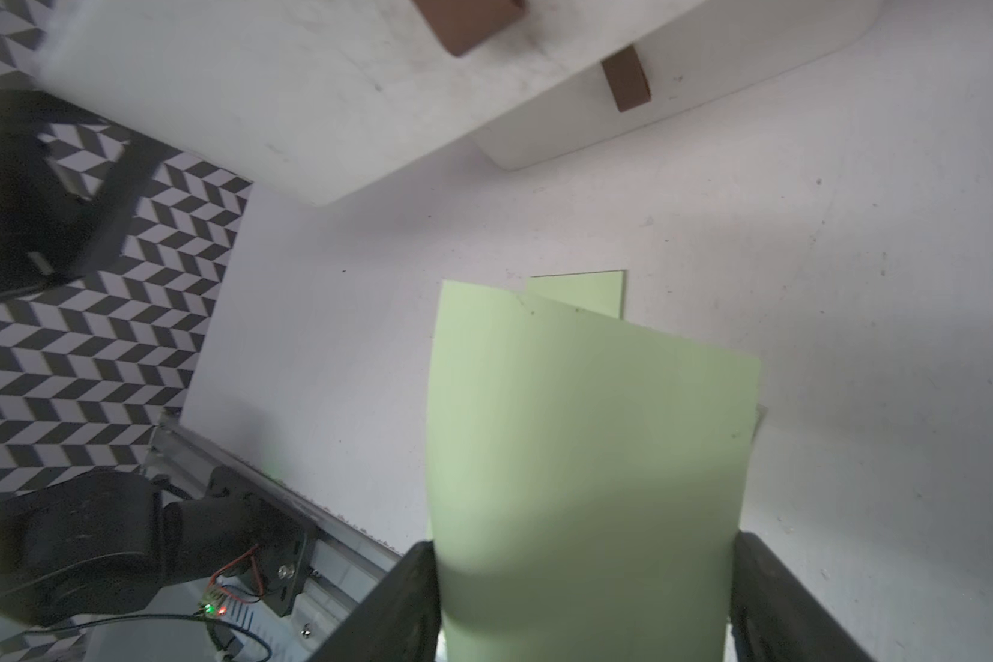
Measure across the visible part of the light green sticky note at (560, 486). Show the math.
Physical size ≈ 6.5 cm
Endpoints: (427, 470), (740, 508)
Size in pixels = √((740 − 427)² + (508 − 470)²) = 315 px
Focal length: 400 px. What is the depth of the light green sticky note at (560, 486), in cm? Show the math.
Depth = focal length × physical size / size in pixels = 400 × 6.5 / 315 = 8.3 cm
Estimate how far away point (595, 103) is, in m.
0.253
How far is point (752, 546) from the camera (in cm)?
8.2
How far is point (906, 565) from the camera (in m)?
0.167
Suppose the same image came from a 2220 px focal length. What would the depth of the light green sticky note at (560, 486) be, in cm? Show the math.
Depth = focal length × physical size / size in pixels = 2220 × 6.5 / 315 = 45.8 cm
